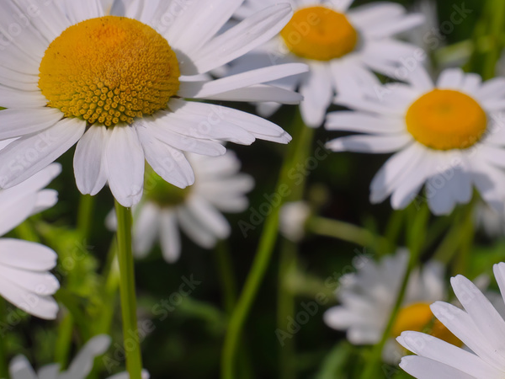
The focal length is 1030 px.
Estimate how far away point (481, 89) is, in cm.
21.1
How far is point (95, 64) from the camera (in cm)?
15.3
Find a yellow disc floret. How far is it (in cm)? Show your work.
Location: (108, 71)
Edge pixels: (39, 74), (178, 69)
Size in the image = √((178 − 39)² + (74 − 69)²) = 139 px
True size ≈ 2.1 cm
Distance = focal length × true size / size in the image = 1030 × 2.1 / 139 = 15.6 cm
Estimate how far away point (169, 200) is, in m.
0.257
